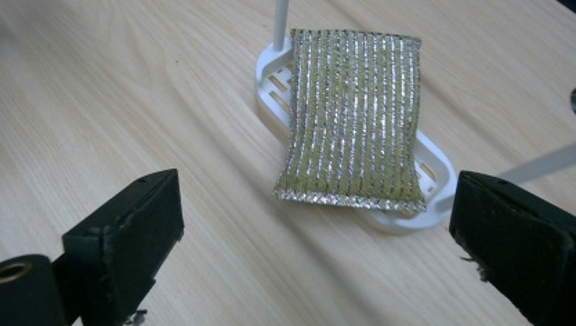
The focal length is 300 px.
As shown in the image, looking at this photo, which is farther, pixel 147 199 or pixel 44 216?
pixel 44 216

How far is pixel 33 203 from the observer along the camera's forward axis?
0.20 metres

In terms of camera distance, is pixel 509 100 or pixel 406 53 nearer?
pixel 406 53

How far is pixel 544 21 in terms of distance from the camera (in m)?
0.29

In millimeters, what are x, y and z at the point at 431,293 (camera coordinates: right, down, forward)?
(93, 85, 194)

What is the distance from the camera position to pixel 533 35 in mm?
282

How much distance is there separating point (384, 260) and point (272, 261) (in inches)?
2.92

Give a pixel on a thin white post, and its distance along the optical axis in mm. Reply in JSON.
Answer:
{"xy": [279, 21], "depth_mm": 196}

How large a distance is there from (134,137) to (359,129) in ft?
0.52

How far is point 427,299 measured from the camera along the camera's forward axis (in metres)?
0.19

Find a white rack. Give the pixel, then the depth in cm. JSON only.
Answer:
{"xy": [272, 82], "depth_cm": 22.7}

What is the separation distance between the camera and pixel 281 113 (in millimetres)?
214

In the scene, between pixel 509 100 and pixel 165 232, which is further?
pixel 509 100

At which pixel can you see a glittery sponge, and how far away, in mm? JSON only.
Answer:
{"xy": [352, 115], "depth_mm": 195}

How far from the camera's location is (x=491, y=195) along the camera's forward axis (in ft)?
0.25

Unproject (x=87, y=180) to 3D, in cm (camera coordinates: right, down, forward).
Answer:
(-13.6, 1.2, 20.3)

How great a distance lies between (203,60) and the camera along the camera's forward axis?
244mm

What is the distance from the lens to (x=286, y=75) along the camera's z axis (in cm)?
23.0

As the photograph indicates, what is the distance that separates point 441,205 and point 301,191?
0.09m

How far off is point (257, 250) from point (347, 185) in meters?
0.07
